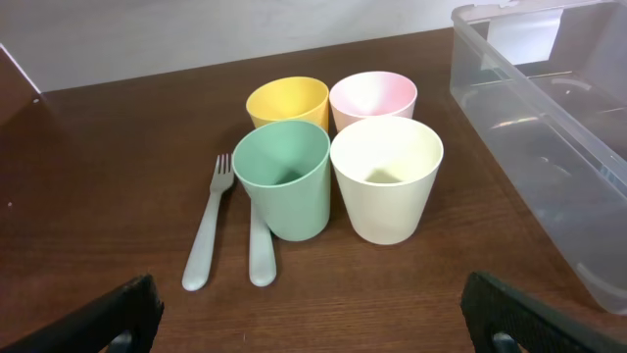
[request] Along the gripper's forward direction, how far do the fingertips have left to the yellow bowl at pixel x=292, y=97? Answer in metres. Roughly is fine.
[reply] 0.26 m
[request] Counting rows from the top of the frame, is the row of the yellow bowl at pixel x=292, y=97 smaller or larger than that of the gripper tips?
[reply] smaller
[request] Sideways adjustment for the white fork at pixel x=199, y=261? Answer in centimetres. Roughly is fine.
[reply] 10 cm left
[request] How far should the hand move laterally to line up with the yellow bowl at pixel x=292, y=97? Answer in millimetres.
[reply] 23 mm left
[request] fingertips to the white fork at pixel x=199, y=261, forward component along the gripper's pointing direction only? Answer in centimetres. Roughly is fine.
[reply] 14 cm
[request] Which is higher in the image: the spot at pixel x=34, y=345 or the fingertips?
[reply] the fingertips
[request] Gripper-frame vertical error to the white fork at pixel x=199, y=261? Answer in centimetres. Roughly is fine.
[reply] 11 cm down
